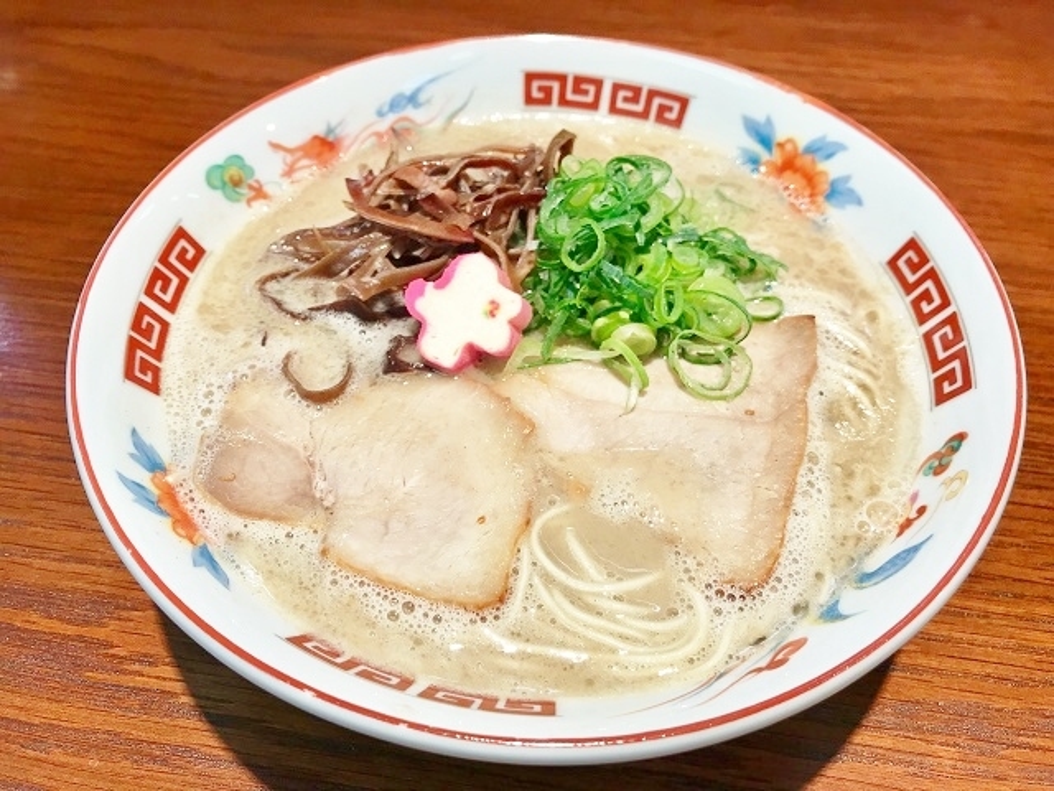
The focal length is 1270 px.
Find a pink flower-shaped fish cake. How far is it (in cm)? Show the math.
Location: (466, 313)
Endpoints: (417, 336), (517, 294)
Span in the image = sqrt((517 - 417)^2 + (336 - 294)^2) = 108 px
Actual span: about 2.6 cm
Depth = focal length * actual span / span in the image = 1270 * 2.6 / 108 = 30.6 cm
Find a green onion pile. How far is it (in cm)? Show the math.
Location: (646, 277)
Endpoints: (544, 201), (748, 360)
Span in the image = sqrt((748 - 544)^2 + (360 - 201)^2) = 259 px
Actual span: about 6.3 cm
Depth = focal length * actual span / span in the image = 1270 * 6.3 / 259 = 30.9 cm
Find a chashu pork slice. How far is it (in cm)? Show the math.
Location: (687, 449)
Endpoints: (499, 389), (799, 465)
Span in the image = sqrt((799 - 499)^2 + (465 - 389)^2) = 309 px
Actual span: about 7.0 cm
Depth = focal length * actual span / span in the image = 1270 * 7.0 / 309 = 28.8 cm
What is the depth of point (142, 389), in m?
0.29
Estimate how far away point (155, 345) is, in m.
0.30
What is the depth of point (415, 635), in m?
0.27
